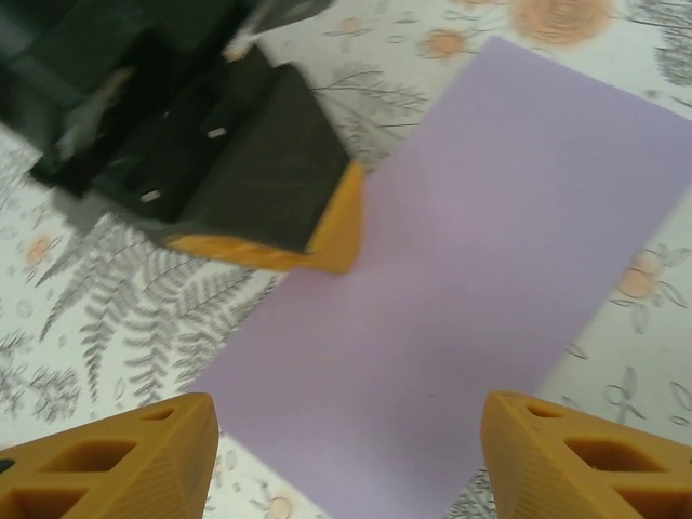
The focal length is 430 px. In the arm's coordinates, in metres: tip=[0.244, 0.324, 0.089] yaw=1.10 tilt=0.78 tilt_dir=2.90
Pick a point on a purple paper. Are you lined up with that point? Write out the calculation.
Purple paper: at (513, 208)
Spot straight below the gripper: (390, 402)
Gap right in the picture ≈ 0.053 m
Gap up in the picture ≈ 0.075 m
Picture right, in the arm's axes = (cos(yaw), sin(yaw)) = (cos(1.10), sin(1.10)) = (0.454, 0.891)
Picture up, in the arm's axes = (-sin(yaw), cos(yaw)) = (-0.891, 0.454)
Move = gap right × picture right + gap up × picture up = 0.053 × (0.454, 0.891) + 0.075 × (-0.891, 0.454) = (-0.043, 0.081) m
New position = tip + move = (0.244, 0.324) + (-0.043, 0.081) = (0.201, 0.405) m
Length of the move = √((-0.043)² + 0.081²) = 0.092 m
Lined up (within 0.02 m)? 0.092 ≥ 0.02, so no
